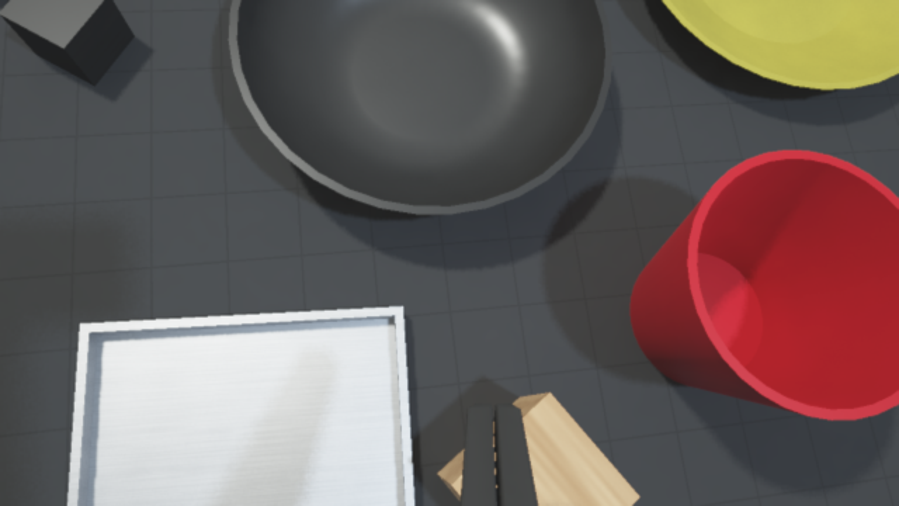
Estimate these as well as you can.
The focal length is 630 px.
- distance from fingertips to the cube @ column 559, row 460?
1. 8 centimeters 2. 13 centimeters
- 1
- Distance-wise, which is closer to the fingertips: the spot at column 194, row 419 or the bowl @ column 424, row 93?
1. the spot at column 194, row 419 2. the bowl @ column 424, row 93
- 1
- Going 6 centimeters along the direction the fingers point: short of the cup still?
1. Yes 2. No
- 1
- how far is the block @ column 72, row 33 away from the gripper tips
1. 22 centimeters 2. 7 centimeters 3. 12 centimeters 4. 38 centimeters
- 1
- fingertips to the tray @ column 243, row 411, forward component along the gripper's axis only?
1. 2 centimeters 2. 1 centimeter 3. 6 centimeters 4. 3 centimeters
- 3
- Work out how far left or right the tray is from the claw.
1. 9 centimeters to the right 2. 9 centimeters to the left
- 2
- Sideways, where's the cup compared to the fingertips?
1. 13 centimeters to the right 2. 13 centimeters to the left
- 1
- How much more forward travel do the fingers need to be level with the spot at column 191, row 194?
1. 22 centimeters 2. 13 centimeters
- 2
